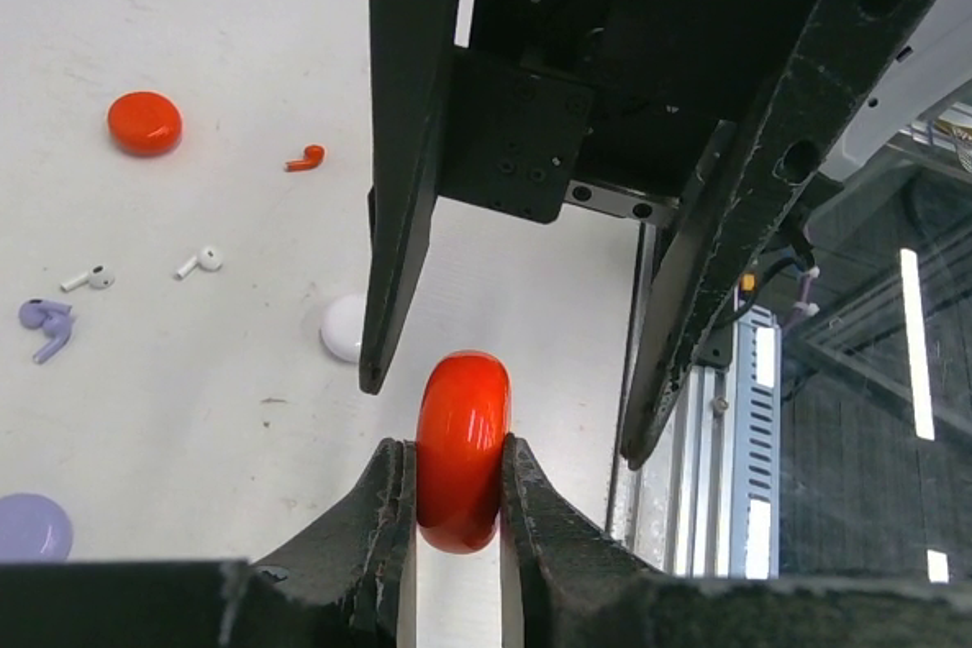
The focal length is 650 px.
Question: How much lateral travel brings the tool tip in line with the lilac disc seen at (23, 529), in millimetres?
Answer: For the fingers to line up with the lilac disc seen at (23, 529), the hand should shift 237mm to the left.

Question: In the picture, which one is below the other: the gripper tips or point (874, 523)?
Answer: In the picture, point (874, 523) is below the gripper tips.

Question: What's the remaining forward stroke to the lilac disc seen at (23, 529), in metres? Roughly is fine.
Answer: Looking down the gripper's axis, the fingertips are behind the lilac disc seen at (23, 529) by 0.07m.

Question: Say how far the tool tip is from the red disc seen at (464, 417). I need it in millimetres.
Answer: The red disc seen at (464, 417) lies roughly 13mm from the fingertips.

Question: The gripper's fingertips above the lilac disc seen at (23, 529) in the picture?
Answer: Yes.

